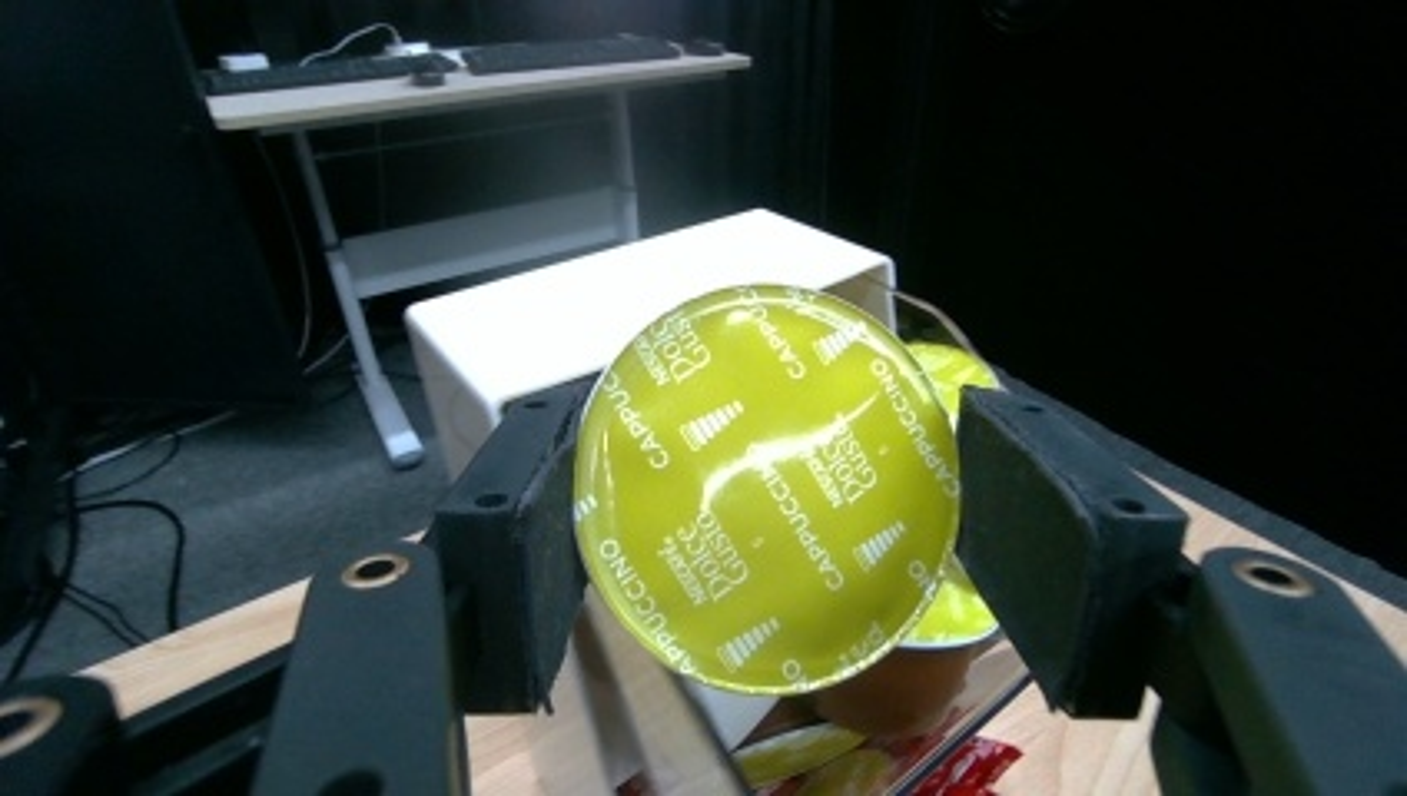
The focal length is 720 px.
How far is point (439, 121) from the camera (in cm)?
169.1
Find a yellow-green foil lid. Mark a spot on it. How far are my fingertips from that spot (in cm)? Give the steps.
Where the fingertips would meet: pixel (765, 446), depth ≈ 11.4 cm
Yellow-green foil lid: pixel (768, 449), depth ≈ 8.5 cm
Ahead = object depth - fingertip depth = 8.5 - 11.4 = -2.9 cm
Right of the fingertips ≈ -0.2 cm
Down from the fingertips ≈ -0.1 cm
Straight-line distance = √(ahead² + right² + down²) = √((-2.9)² + (-0.2)² + (-0.1)²) = 2.9 cm
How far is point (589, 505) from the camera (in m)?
0.086
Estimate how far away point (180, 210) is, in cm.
127.9
